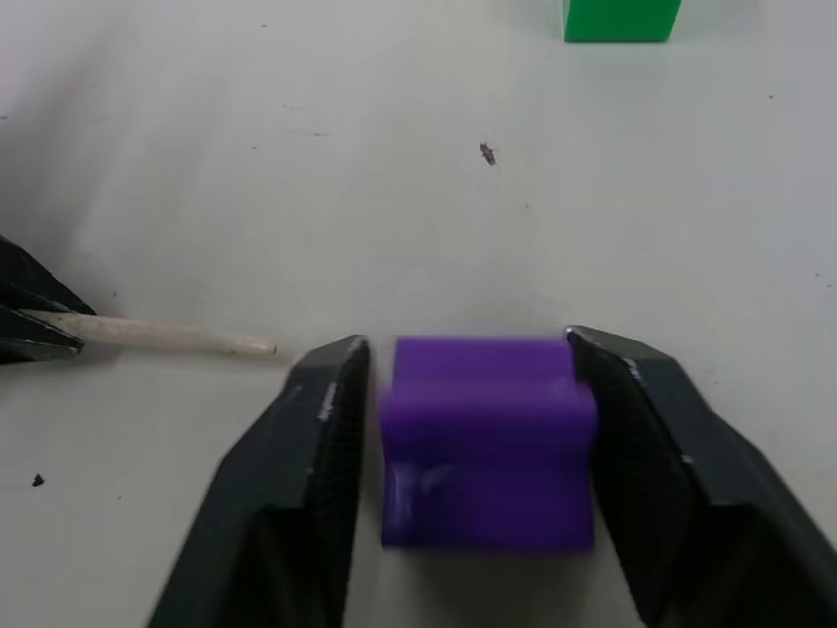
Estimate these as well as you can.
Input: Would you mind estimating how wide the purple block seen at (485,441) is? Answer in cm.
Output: 3.1
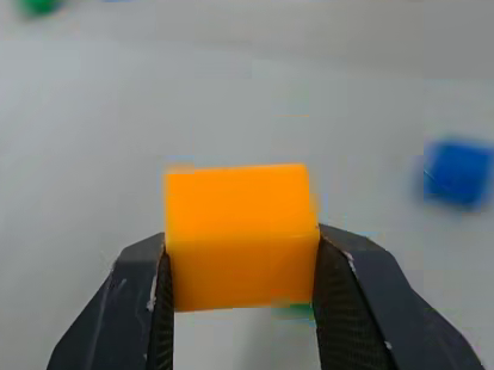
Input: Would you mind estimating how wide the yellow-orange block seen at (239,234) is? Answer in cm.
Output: 2.9
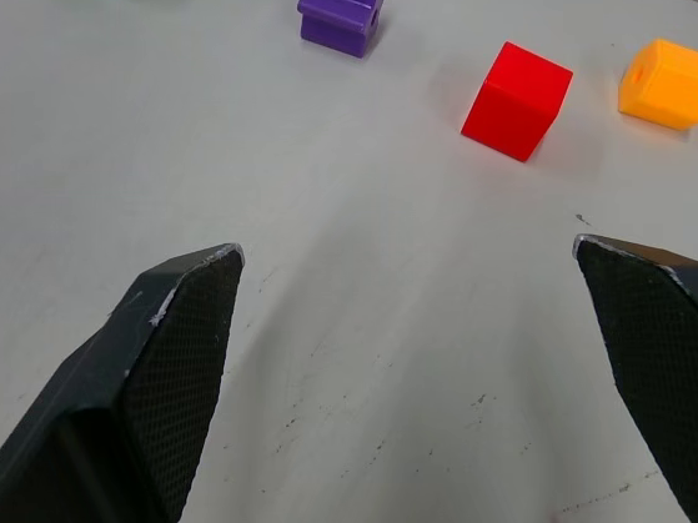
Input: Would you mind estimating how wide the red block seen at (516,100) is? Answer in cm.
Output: 2.9
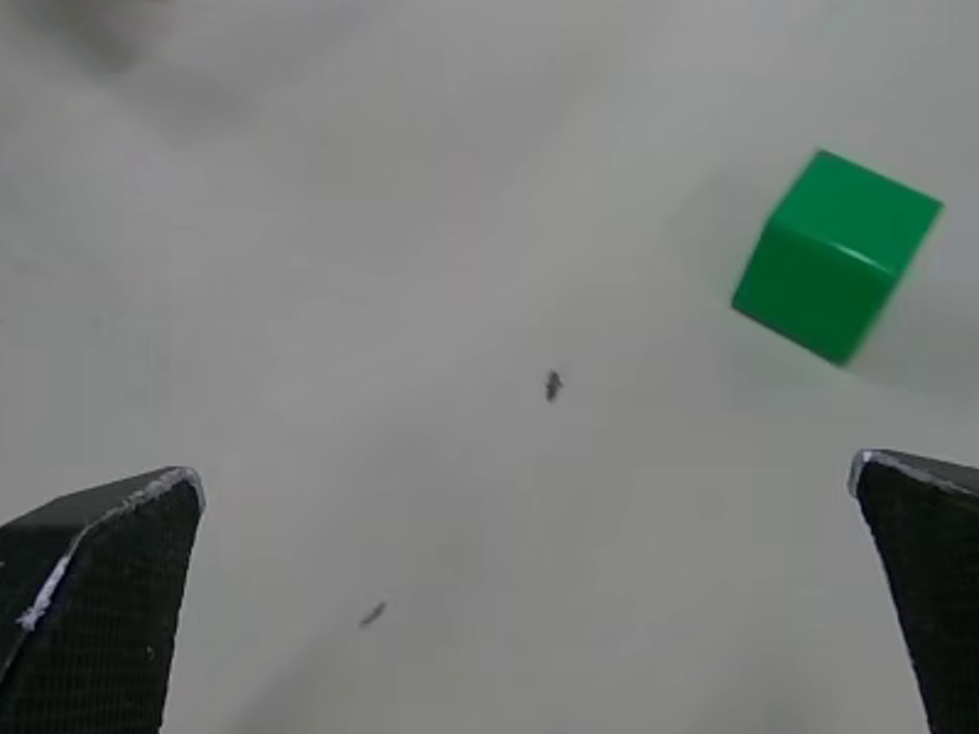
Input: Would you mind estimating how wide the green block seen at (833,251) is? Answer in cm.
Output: 2.9
